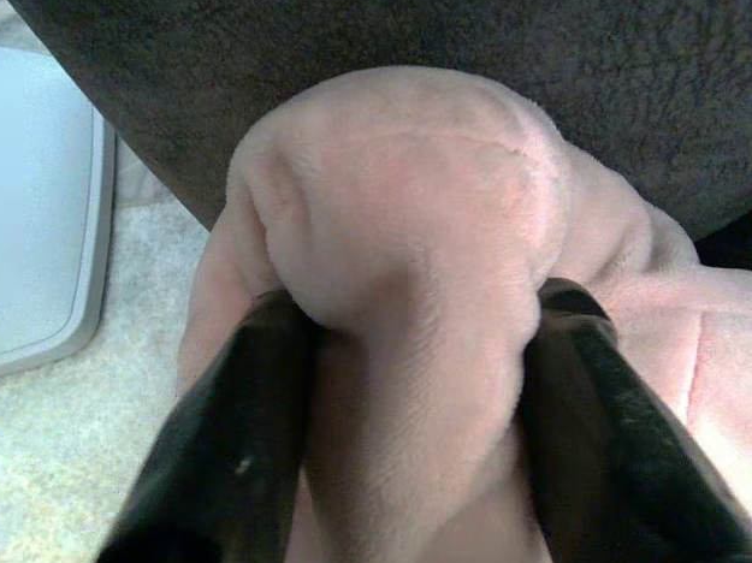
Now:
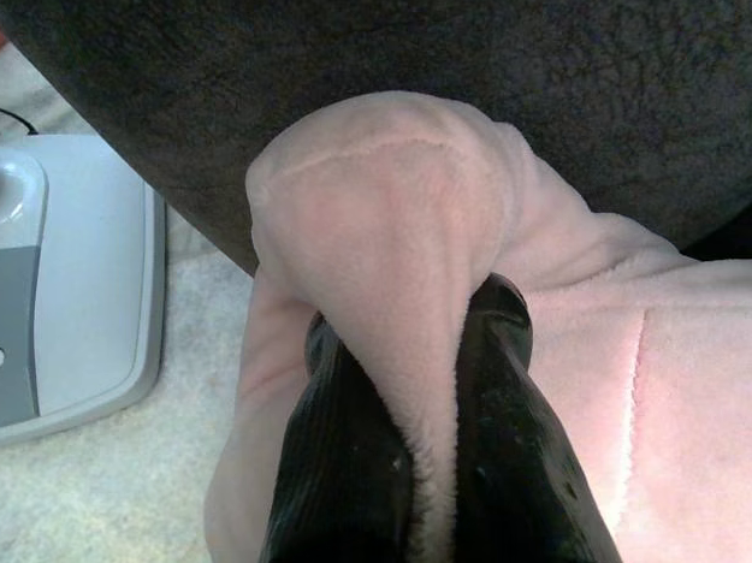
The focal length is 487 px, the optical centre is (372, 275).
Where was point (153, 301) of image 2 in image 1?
[97, 247]
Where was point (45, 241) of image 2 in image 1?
out of view
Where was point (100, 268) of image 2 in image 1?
[37, 206]
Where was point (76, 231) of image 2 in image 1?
[10, 160]
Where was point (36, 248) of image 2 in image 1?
out of view
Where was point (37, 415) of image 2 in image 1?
out of view
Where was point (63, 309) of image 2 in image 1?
out of view
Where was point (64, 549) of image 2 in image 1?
out of view
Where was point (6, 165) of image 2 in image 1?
out of view
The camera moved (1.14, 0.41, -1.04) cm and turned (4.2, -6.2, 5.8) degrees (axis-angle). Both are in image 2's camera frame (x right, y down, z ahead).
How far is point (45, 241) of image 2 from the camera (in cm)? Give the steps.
Same point in image 1: out of view, so can't triangulate
Depth ≈ 36.8 cm
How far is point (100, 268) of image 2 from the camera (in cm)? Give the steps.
Same point in image 1: (37, 206)
Lens distortion: small
Corrected for the turn = (37, 206) rotated by (-4.2, 6.2, -5.8) degrees = (108, 275)
Disparity in x = 108 − 100 = 8 px, too small to triangulate
Depth ≈ 36.3 cm
